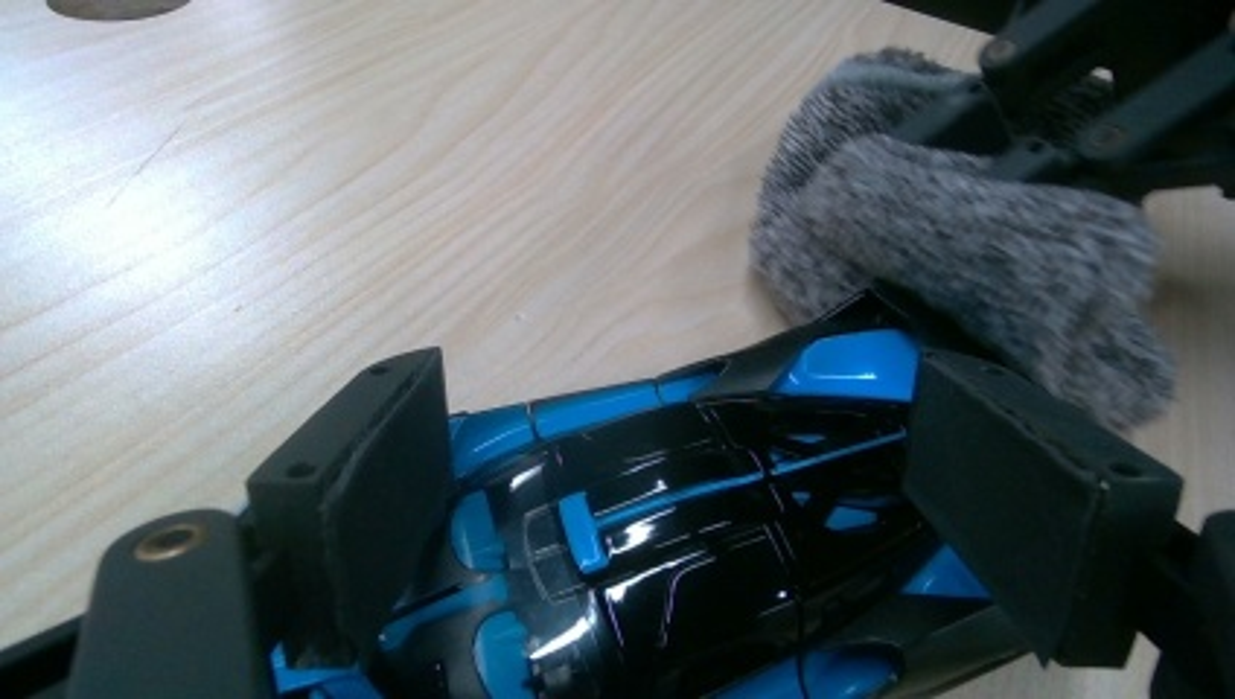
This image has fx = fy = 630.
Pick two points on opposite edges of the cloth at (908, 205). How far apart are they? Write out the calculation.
Real size ≈ 9.4 cm
Edges: (771, 161), (1151, 284)
Apparent size = √((1151 - 771)² + (284 - 161)²) = 399 px
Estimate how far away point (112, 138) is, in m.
0.191
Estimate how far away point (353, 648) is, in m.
0.064
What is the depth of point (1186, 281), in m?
0.202
